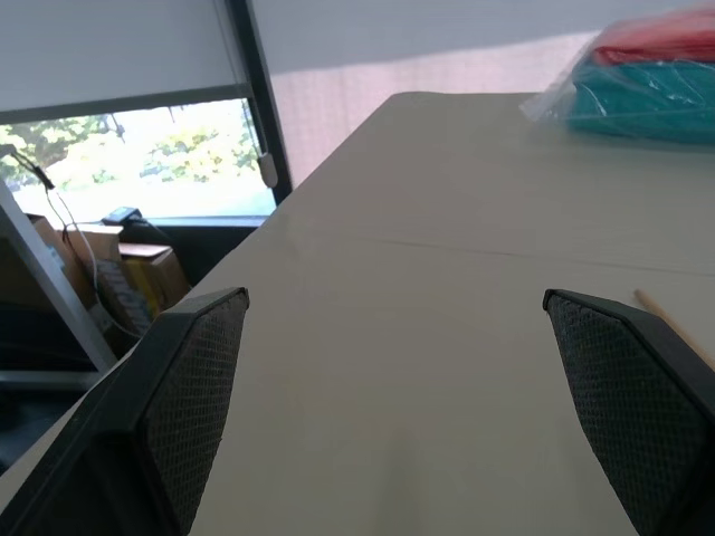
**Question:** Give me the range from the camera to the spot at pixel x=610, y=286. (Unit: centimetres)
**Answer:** 27.4cm.

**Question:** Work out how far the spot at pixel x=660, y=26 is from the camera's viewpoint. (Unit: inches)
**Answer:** Looks like 17.3in.

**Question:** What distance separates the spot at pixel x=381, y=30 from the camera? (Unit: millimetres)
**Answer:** I'd estimate 828mm.

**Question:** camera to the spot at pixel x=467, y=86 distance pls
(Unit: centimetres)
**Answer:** About 83.4cm from the camera.

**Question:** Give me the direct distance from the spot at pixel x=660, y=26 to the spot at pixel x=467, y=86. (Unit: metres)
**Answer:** Best guess: 0.419m.

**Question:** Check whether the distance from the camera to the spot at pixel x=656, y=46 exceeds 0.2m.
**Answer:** yes

